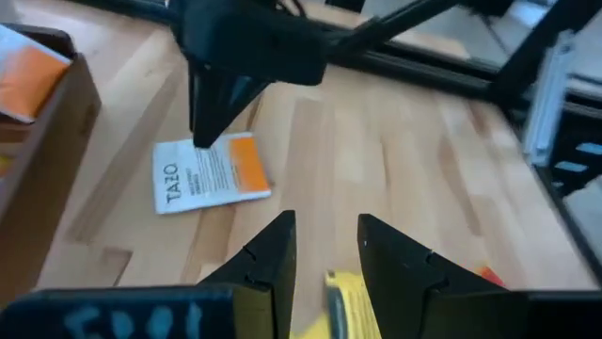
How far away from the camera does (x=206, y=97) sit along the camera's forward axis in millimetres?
191

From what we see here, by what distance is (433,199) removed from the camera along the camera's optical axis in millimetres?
277

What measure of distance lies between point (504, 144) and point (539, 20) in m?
0.15

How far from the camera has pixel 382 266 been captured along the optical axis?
0.08 metres

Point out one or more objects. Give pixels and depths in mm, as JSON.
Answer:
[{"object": "yellow sachet", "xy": [343, 297], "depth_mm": 190}]

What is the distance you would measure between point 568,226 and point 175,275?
35.3 cm

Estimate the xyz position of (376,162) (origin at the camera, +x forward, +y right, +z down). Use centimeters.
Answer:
(29.1, 7.0, -0.9)

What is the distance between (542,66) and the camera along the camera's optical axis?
0.36 m

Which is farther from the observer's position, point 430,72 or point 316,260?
point 430,72

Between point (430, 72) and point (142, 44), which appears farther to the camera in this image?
point (430, 72)

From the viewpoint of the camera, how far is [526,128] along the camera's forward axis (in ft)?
1.20

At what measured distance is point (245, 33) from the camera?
0.407 ft

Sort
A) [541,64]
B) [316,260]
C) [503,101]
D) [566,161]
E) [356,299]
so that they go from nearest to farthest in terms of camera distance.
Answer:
[356,299] < [316,260] < [541,64] < [503,101] < [566,161]

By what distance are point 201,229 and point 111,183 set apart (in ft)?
0.24

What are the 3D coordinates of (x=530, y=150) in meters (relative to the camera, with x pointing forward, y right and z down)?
(0.352, 0.265, -0.026)

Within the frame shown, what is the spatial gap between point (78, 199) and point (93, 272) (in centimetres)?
5.6

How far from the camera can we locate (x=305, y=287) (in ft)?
0.66

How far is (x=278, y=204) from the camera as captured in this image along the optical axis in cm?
23.7
